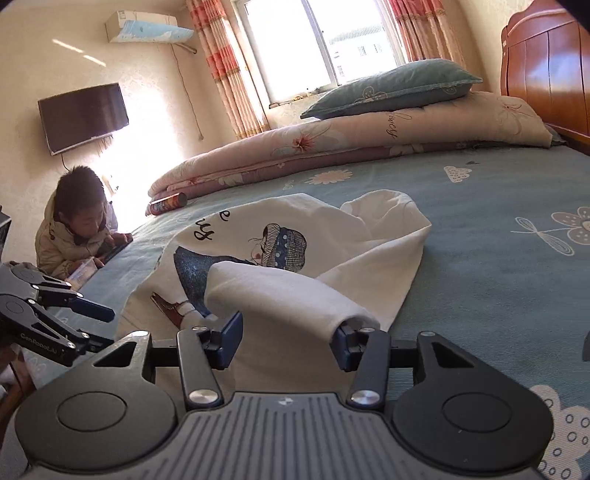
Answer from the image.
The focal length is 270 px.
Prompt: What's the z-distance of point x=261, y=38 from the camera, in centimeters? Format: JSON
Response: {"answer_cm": 217.9}

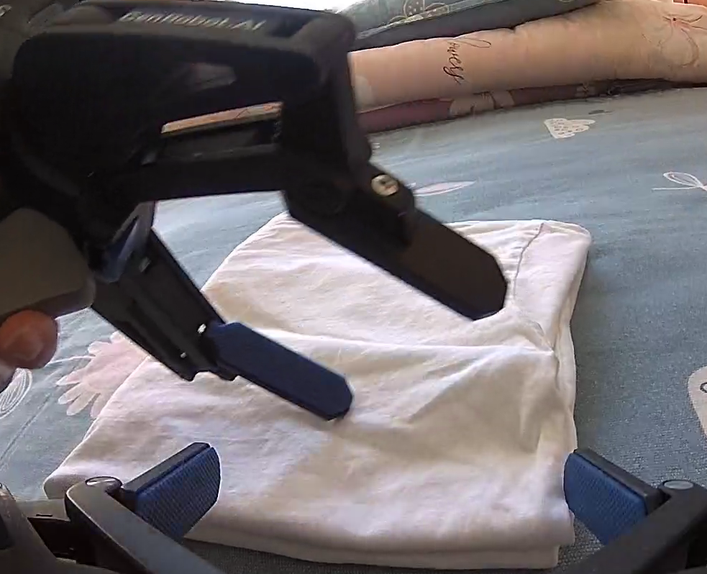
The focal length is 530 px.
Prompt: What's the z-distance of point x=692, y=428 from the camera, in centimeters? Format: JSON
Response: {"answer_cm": 16.6}

